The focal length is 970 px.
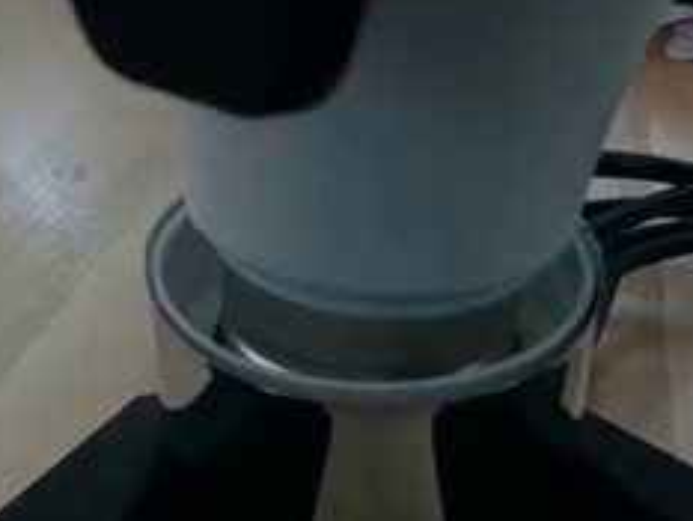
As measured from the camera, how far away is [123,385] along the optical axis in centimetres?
18.9

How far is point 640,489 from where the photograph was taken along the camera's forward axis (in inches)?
3.24

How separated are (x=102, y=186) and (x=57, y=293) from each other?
0.173ft

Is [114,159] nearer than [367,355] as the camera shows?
No

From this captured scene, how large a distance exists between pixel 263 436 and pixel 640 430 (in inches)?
4.62

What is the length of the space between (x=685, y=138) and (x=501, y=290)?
22.8 centimetres

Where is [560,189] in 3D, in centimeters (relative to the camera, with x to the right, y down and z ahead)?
(1.5, -0.5, 7.1)

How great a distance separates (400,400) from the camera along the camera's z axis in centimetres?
7.8

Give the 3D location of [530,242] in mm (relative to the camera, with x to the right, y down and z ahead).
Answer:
(14, -1, 74)

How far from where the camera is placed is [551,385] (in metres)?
0.084

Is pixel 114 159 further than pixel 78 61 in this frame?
No

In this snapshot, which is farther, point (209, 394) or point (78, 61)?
point (78, 61)

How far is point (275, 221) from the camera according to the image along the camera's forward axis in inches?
2.78

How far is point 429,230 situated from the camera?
6.9cm

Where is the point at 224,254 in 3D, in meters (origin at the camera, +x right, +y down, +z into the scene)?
(-0.010, 0.000, 0.078)

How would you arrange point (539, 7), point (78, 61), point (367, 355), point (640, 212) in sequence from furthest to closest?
point (78, 61), point (640, 212), point (367, 355), point (539, 7)

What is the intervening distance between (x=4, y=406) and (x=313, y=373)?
0.405 ft

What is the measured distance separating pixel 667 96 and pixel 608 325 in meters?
0.129

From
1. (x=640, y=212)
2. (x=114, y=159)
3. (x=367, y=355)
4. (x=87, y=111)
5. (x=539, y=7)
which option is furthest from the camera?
(x=87, y=111)

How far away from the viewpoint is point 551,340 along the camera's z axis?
8.1 centimetres

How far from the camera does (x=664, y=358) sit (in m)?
0.198

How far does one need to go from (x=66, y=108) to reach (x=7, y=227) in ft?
0.249

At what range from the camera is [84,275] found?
0.732 feet
